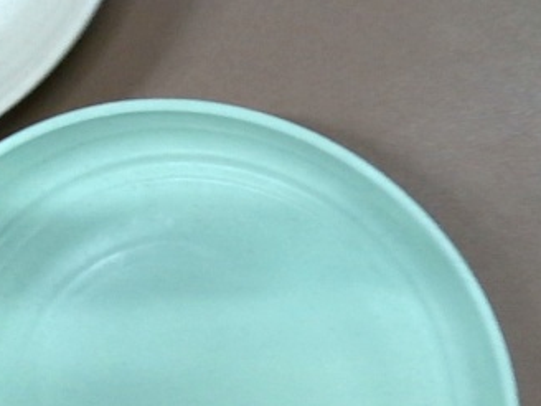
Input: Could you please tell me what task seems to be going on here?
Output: Unclear; possibly handling dishes.
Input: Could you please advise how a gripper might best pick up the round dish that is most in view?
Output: Gently pinch its raised rim.
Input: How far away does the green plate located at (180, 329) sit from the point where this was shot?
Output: Close to 20.6 centimetres.
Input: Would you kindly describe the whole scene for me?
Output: A mint-green round plate with a raised rim fills much of the view, resting on a plain brownish surface. Part of a whitish object with a curved edge shows in the top left corner. The plate looks empty, and its right side and top edge are visible while the rest runs out of the photo.
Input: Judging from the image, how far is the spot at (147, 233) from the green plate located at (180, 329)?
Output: Just about 3.3 centimetres.
